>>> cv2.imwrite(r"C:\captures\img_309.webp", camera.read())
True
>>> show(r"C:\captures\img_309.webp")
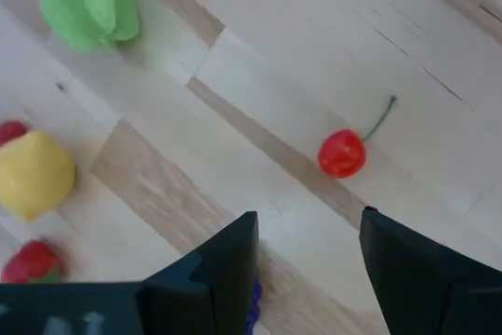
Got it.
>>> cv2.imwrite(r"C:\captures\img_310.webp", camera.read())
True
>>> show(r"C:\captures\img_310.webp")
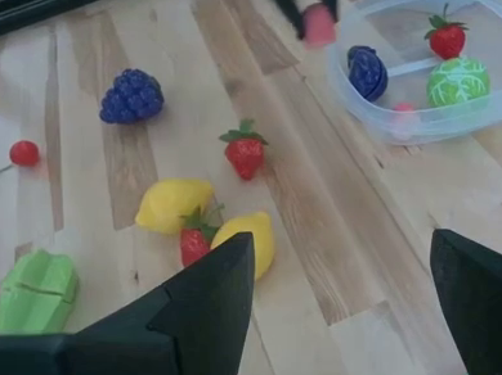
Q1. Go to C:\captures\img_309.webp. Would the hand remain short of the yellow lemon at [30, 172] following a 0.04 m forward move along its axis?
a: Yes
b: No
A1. a

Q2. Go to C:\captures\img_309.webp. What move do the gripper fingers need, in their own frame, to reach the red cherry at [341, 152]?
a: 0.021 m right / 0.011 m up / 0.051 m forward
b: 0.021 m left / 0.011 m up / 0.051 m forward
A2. a

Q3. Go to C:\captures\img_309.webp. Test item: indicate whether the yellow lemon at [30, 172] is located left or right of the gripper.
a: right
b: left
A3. b

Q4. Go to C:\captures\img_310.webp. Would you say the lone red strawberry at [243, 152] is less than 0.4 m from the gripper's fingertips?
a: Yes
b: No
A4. a

